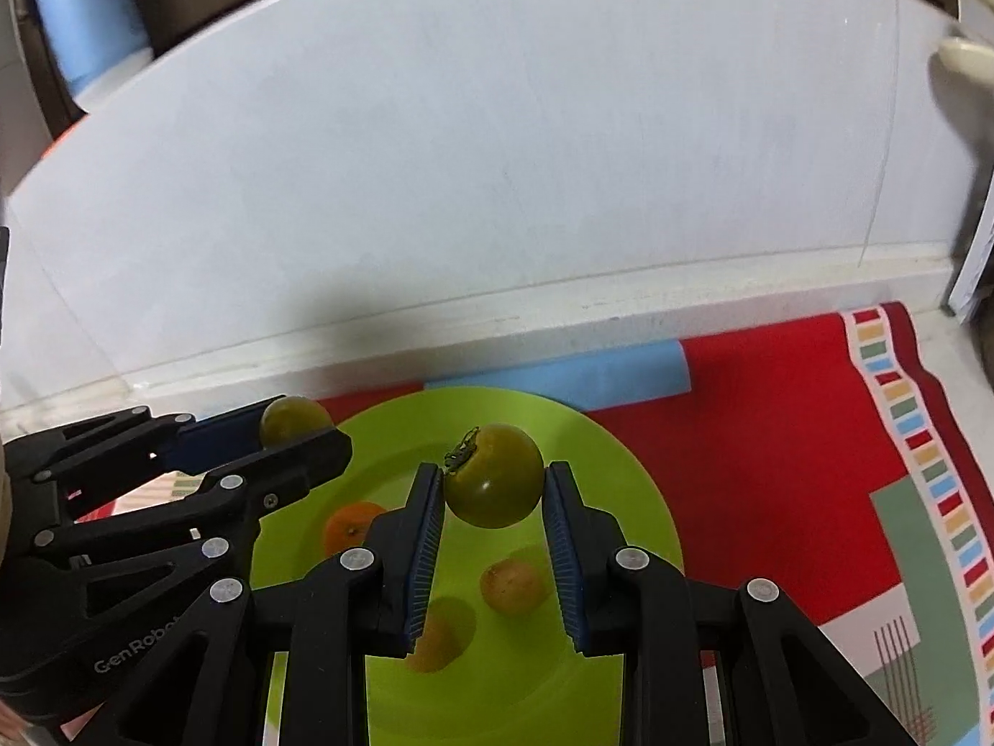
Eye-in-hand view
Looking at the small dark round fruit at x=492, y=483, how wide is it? 26 mm.
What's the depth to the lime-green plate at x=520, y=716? 134 mm.
